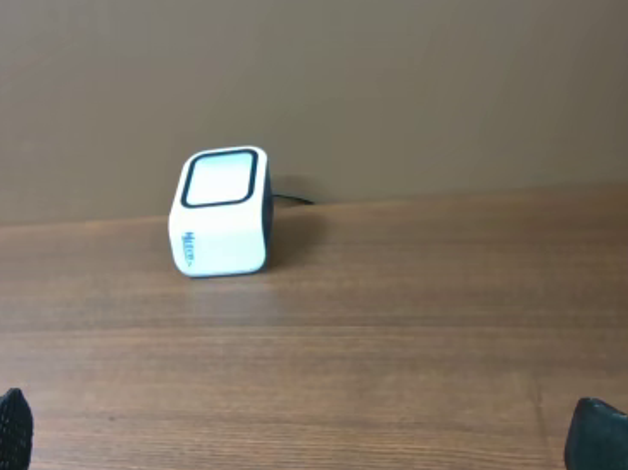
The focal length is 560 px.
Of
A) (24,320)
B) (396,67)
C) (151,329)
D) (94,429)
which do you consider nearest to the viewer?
(94,429)

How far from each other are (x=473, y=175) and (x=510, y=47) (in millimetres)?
137

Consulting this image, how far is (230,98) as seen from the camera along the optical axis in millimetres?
597

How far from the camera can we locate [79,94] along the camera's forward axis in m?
0.618

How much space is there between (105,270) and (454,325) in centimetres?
35.5

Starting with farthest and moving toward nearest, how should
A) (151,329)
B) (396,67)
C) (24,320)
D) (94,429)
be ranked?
(396,67)
(24,320)
(151,329)
(94,429)

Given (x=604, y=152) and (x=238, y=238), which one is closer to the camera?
(x=238, y=238)

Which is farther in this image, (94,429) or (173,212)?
(173,212)

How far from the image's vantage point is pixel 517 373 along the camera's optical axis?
36.2 centimetres

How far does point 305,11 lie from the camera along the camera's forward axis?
544mm

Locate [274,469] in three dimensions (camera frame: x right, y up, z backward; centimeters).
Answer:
(-2.3, -13.4, -32.1)

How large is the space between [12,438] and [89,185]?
635mm

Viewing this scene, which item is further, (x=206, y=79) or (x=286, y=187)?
(x=286, y=187)

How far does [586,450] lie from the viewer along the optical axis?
0.299 ft

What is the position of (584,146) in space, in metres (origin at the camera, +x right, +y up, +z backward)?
(0.277, 0.092, -0.572)

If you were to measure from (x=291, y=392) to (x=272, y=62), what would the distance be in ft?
1.143

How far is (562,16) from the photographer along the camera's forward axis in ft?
1.692

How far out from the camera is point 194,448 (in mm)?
341

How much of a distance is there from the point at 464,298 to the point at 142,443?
0.258m

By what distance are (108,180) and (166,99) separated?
0.438 ft

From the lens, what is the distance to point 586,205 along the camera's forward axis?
550mm

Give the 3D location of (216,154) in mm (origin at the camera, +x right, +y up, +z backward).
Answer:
(-101, 83, -570)

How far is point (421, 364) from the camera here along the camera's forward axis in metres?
0.380
